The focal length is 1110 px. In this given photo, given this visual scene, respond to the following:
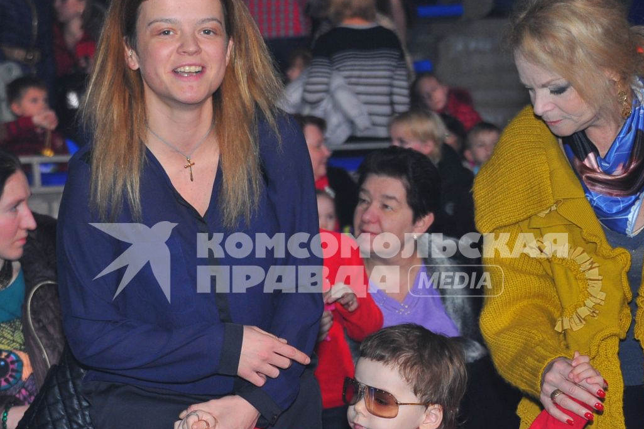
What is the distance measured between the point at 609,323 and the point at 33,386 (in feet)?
5.86

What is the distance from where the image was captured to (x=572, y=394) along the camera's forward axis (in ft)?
6.87

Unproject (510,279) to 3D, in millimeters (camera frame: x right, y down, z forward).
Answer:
(390, 134, 2299)

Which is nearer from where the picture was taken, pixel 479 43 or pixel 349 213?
pixel 349 213

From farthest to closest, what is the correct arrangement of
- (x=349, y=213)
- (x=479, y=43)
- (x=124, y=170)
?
(x=479, y=43), (x=349, y=213), (x=124, y=170)

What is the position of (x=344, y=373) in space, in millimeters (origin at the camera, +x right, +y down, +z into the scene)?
(69, 483, 3368)

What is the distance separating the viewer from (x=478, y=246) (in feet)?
12.6

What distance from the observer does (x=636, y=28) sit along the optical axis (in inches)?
90.4

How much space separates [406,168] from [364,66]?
2.43 m

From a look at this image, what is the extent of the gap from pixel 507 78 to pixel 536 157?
20.8ft

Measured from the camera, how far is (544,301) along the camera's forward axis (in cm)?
232

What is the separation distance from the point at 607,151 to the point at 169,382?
3.20ft

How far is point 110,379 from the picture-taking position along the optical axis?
204cm

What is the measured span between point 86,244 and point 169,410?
0.34 m

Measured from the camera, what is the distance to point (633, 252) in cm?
225

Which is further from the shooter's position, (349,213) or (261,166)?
(349,213)

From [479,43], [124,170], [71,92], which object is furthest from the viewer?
[479,43]

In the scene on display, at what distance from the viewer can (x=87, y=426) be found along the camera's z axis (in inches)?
97.0

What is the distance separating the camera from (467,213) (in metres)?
4.40

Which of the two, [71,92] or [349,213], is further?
[71,92]

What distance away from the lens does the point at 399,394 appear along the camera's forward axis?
2404 mm

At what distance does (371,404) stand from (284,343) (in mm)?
450

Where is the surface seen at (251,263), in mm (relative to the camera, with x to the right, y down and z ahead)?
(-131, 91, 2053)
